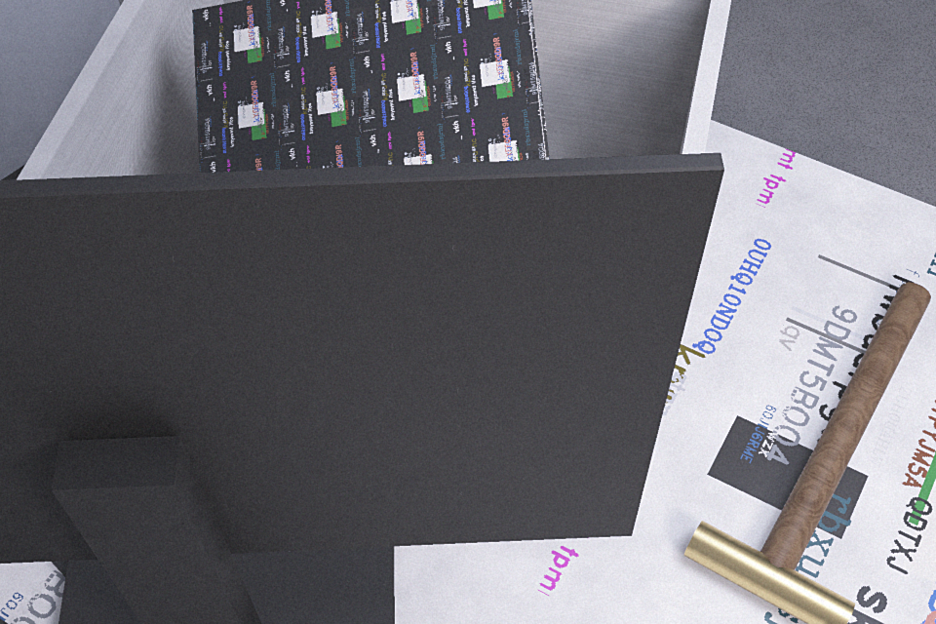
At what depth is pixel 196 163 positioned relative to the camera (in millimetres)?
950

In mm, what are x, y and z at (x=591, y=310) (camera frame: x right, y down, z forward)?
(50, -1, 481)

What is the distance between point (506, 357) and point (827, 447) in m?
0.41

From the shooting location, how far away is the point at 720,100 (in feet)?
6.29

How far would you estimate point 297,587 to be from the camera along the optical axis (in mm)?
789

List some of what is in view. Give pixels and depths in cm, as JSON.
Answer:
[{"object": "hammer", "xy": [816, 484], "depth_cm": 81.4}]

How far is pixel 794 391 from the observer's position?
2.905ft

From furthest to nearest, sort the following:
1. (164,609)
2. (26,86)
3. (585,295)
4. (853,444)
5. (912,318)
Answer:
(26,86), (912,318), (853,444), (164,609), (585,295)

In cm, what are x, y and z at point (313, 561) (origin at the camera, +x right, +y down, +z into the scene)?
(-10.4, 16.8, 80.0)

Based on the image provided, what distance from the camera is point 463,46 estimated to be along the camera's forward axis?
2.479 ft

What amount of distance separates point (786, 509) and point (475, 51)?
0.37m

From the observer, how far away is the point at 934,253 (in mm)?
957

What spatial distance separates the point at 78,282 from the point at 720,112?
5.199 ft

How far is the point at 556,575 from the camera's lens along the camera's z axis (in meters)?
0.81

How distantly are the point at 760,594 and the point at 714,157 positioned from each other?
0.45 metres

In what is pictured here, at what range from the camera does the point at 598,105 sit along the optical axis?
0.94m

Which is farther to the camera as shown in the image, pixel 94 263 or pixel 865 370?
pixel 865 370

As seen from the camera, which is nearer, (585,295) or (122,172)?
(585,295)
